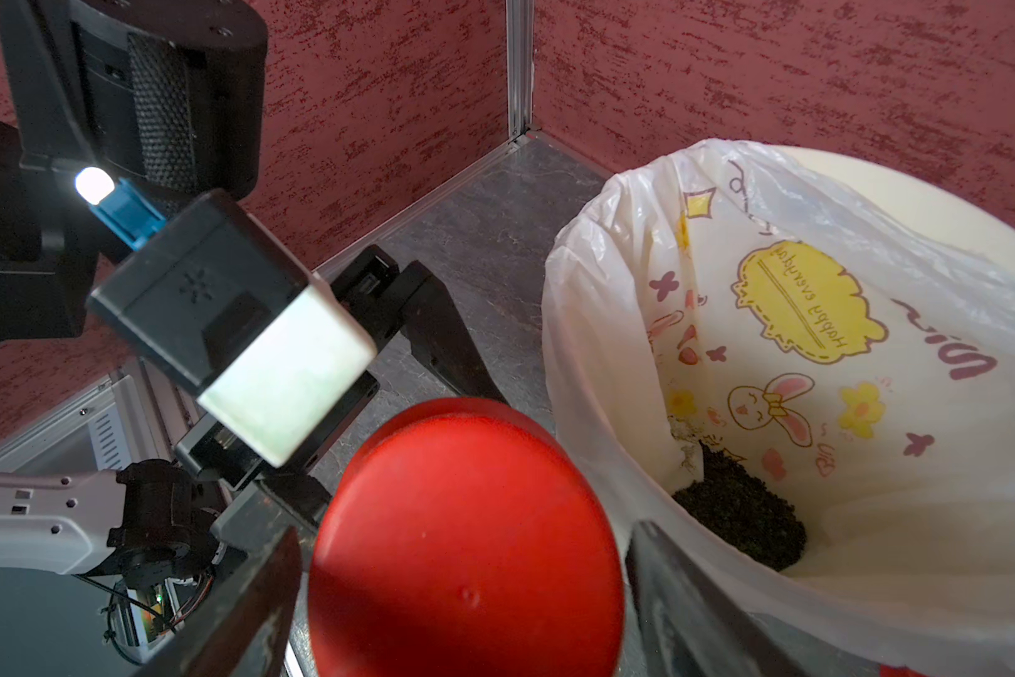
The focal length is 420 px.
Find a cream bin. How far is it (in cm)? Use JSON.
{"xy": [907, 218], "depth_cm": 25.4}
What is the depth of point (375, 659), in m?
0.080
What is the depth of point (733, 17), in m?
0.476
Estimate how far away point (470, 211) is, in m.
0.718
